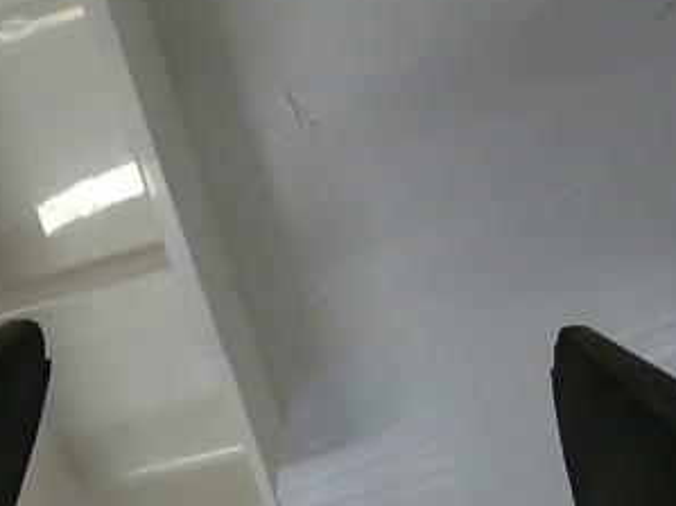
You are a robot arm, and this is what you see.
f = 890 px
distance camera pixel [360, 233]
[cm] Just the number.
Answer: 29.8
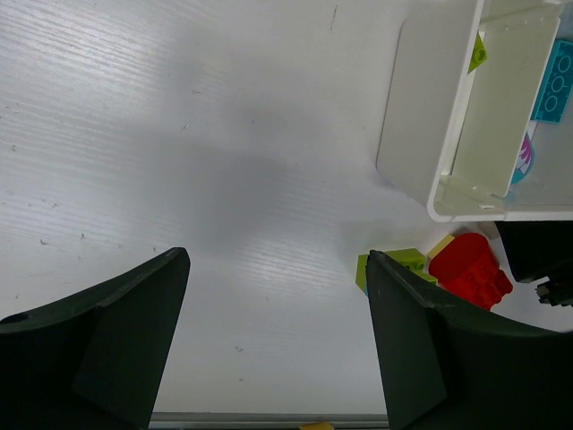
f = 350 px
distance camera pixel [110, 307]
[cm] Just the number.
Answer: 8.6
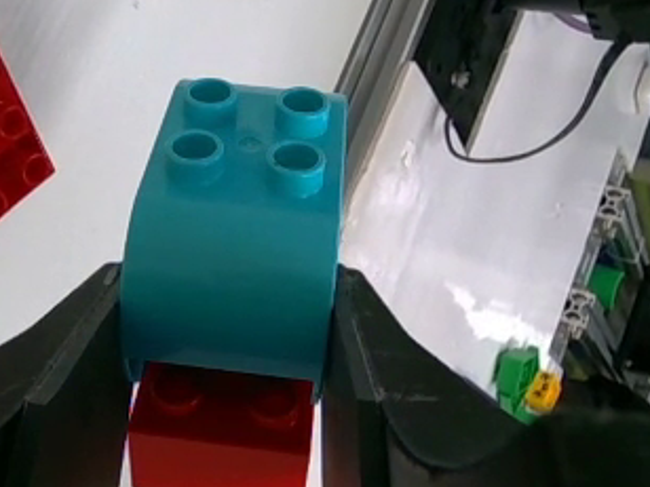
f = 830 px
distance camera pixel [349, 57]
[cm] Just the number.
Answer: 41.0
